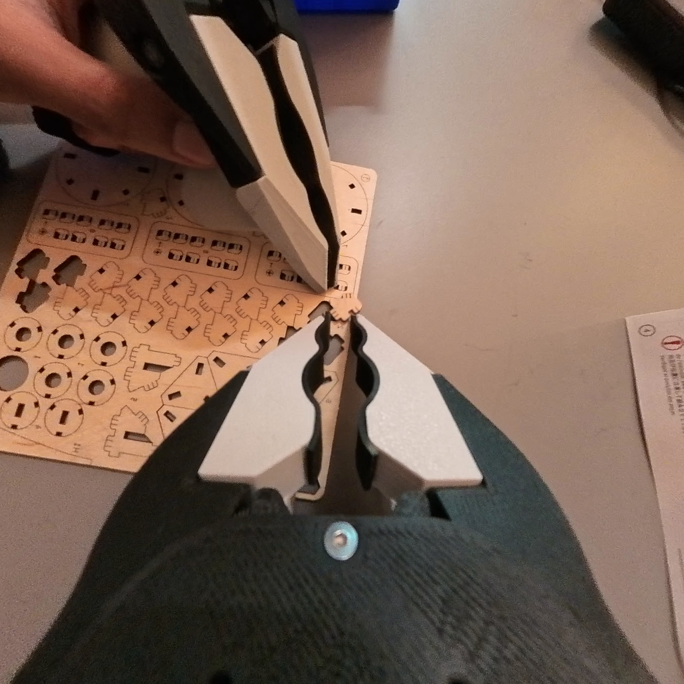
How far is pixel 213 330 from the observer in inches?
5.94

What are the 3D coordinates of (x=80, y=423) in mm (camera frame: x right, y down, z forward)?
(-127, 40, 140)

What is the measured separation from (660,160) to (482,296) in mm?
158

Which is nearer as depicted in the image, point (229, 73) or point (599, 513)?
point (229, 73)

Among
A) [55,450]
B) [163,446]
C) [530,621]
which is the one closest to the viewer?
[530,621]

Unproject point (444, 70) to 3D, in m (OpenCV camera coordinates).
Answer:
(0.068, -0.179, 0.189)

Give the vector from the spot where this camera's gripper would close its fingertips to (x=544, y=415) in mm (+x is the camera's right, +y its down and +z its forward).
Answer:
(110, 54, 3)

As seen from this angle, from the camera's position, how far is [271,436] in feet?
0.239

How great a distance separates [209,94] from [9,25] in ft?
0.198

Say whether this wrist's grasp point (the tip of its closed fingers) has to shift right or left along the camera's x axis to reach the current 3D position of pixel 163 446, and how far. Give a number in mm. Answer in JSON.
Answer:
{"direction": "left", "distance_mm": 44}

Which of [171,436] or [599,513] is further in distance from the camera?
[599,513]

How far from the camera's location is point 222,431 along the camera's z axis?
74 mm

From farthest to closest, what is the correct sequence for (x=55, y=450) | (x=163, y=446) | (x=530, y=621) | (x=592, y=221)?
(x=592, y=221) → (x=55, y=450) → (x=163, y=446) → (x=530, y=621)

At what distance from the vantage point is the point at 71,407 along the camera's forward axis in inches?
5.54

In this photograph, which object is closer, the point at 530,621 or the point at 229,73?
the point at 530,621

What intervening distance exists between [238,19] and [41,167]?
0.470ft

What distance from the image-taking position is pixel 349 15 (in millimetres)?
192

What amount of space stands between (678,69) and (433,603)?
1.084ft

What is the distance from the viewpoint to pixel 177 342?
0.149 meters

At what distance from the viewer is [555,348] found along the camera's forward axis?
0.163 m

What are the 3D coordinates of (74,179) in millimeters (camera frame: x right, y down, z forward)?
(-149, -90, 160)

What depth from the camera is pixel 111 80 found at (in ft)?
0.295

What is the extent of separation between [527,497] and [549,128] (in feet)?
0.766

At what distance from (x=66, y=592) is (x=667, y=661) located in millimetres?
285

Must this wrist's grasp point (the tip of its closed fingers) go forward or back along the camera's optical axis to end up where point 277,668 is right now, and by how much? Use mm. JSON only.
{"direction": "back", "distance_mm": 115}

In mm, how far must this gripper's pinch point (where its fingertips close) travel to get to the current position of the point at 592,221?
168

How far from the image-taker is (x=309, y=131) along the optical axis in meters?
0.124
